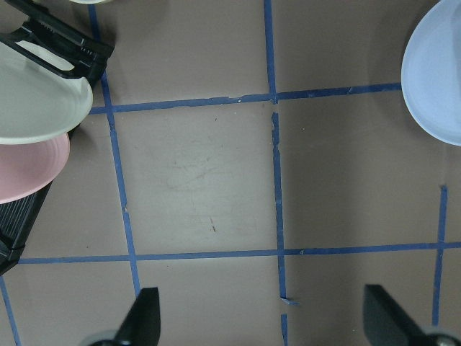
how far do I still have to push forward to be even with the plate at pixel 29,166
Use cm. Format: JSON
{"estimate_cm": 27.5}
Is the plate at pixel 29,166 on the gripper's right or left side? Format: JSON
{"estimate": "left"}
